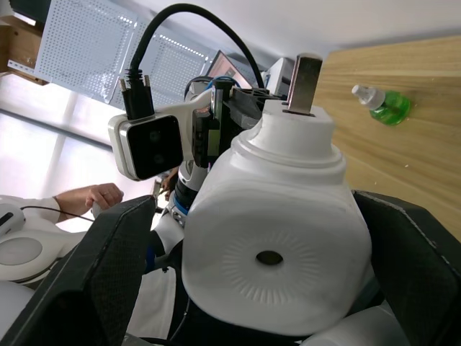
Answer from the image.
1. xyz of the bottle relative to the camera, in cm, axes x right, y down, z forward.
(21.6, -8.9, 37.4)
